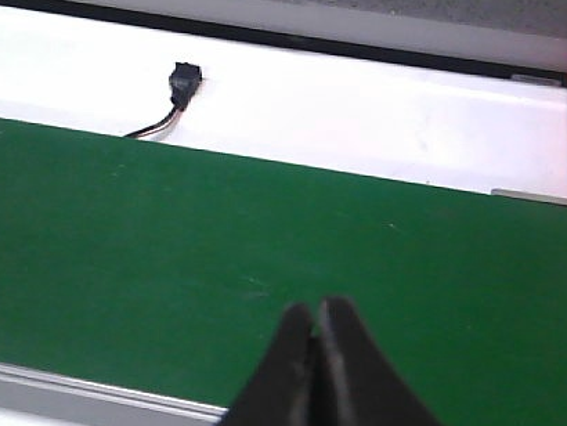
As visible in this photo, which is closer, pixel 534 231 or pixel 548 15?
pixel 534 231

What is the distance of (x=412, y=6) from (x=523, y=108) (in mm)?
119

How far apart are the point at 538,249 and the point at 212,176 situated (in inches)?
7.33

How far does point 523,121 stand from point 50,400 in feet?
1.227

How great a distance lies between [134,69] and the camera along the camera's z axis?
21.78 inches

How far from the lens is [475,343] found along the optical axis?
337 mm

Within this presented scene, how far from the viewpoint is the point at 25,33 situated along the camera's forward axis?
1.910 feet

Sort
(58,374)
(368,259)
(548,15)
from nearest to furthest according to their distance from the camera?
(58,374) < (368,259) < (548,15)

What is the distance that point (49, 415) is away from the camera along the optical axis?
15.35 inches

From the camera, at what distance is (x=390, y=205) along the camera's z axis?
1.253ft

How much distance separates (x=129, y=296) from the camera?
35.8cm

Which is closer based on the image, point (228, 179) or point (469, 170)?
point (228, 179)

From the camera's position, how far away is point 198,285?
0.360 m

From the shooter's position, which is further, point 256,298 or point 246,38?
point 246,38

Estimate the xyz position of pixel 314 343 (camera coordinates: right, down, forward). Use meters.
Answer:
(0.004, 0.018, 0.097)

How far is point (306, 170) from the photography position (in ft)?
1.302

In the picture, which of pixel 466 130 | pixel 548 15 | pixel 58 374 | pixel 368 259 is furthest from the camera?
pixel 466 130

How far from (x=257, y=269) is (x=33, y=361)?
11.6 cm

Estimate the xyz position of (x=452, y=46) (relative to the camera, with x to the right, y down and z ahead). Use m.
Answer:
(0.135, -0.132, 0.530)

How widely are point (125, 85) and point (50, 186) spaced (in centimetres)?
16.9

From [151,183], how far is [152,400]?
0.125m

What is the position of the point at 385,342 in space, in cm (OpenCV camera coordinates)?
(5.0, 6.3, 33.8)

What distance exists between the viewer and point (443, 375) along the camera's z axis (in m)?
0.328
